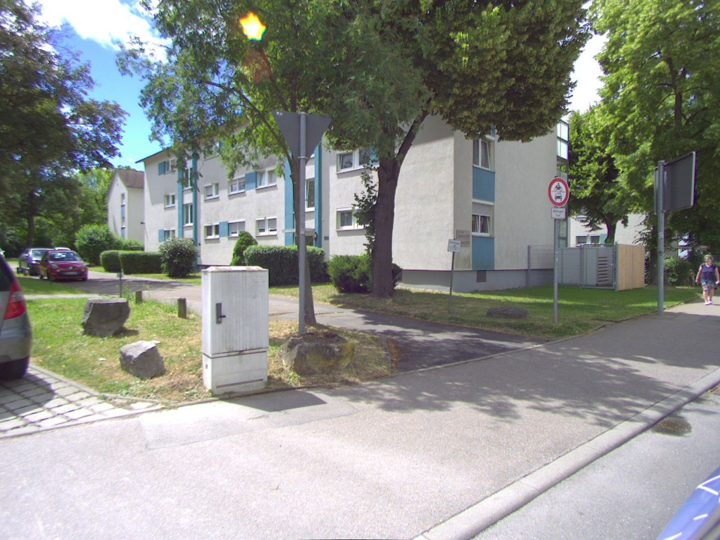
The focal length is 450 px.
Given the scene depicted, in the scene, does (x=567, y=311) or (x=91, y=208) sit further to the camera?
(x=91, y=208)

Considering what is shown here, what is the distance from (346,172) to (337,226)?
2452 mm

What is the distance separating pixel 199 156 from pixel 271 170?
61.4ft

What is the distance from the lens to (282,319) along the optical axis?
10118mm

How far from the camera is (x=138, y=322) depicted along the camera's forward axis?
783 cm

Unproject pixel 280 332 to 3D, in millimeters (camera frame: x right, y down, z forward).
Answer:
(-1400, 1056, 7868)

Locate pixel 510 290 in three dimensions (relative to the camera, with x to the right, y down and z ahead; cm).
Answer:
(564, 76, 1688)

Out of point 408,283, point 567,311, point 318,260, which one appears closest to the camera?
point 567,311

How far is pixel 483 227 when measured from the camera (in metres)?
18.8

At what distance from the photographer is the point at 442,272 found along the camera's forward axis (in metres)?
17.1

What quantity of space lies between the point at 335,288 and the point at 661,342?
34.0 ft

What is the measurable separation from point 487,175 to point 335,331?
41.8 feet

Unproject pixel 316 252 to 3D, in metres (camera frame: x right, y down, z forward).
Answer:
(-1.91, -0.76, 19.61)

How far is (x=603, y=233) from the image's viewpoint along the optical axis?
41.7 metres

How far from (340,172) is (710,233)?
1099 inches

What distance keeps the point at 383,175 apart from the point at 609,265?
44.5ft

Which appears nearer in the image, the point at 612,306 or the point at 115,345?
the point at 115,345

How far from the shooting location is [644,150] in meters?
21.4

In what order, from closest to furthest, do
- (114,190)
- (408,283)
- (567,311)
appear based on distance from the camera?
(567,311), (408,283), (114,190)

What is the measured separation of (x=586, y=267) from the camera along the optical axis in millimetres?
19452

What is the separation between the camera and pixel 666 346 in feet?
25.9

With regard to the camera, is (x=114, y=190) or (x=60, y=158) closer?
(x=60, y=158)

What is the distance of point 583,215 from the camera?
4281cm
